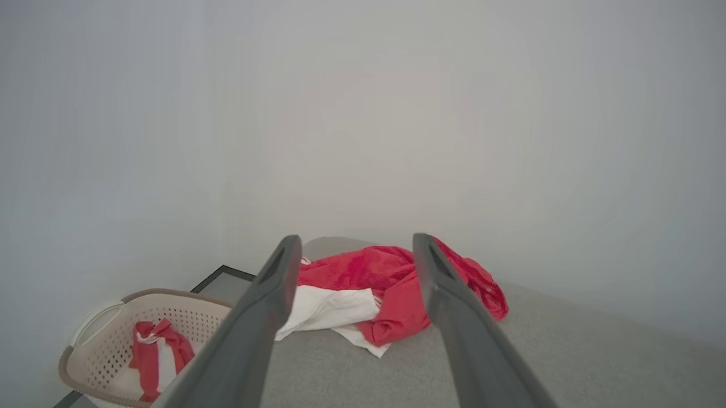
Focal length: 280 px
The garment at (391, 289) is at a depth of 35.2 cm.
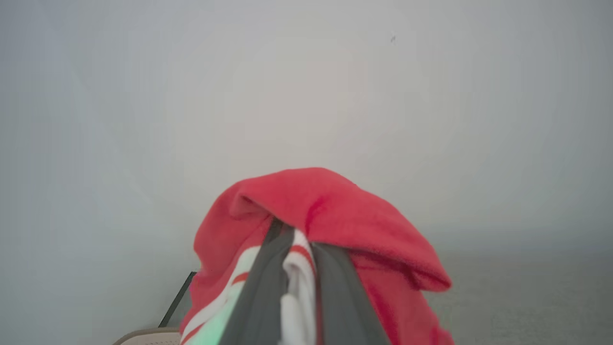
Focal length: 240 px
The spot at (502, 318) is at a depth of 32.6 cm.
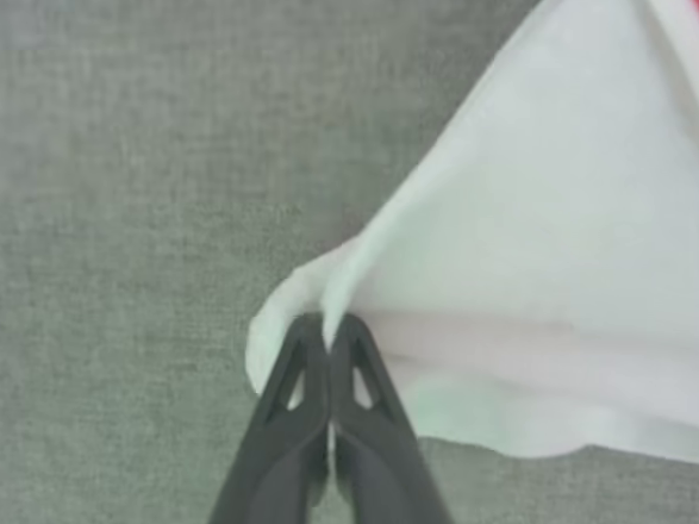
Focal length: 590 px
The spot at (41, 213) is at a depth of 13.4 cm.
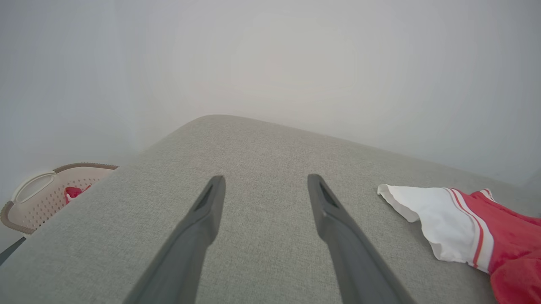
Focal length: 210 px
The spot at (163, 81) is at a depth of 67.0 cm.
